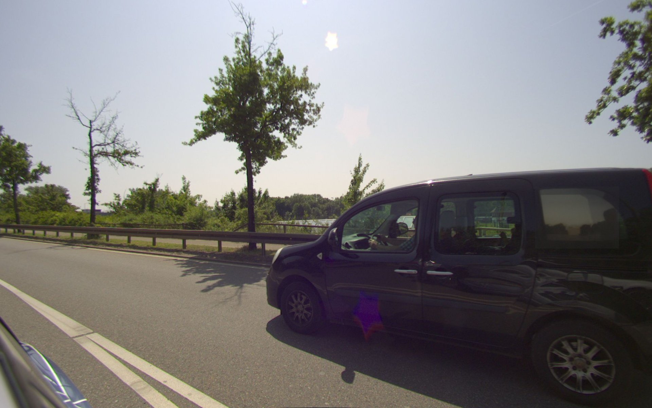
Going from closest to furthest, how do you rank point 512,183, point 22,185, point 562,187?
point 562,187 → point 512,183 → point 22,185

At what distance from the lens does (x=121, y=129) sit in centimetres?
1939

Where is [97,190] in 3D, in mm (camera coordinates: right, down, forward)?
(-12227, -668, 18565)

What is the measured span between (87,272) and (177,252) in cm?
300

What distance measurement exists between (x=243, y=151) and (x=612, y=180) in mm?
10598

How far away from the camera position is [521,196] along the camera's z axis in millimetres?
2774

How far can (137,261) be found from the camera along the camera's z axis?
10361mm

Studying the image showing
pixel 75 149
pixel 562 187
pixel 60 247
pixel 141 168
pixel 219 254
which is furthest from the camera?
pixel 141 168

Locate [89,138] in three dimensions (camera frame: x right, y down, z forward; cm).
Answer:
(-1272, -344, 1861)

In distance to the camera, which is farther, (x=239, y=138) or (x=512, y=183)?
(x=239, y=138)

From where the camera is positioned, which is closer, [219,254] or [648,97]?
[648,97]

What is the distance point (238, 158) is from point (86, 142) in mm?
11225

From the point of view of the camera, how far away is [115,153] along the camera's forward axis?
18138 mm

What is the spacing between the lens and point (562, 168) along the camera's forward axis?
2883 mm

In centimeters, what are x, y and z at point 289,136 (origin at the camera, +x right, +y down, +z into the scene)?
(-113, -235, 1229)

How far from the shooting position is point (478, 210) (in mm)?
3020

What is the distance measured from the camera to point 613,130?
7460 millimetres

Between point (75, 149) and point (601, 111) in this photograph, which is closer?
point (601, 111)

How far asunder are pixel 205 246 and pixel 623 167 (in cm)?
1334

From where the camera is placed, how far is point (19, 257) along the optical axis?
11.8 meters

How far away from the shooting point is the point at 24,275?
26.3ft

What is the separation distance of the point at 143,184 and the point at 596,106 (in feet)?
91.0

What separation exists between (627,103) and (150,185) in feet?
92.1
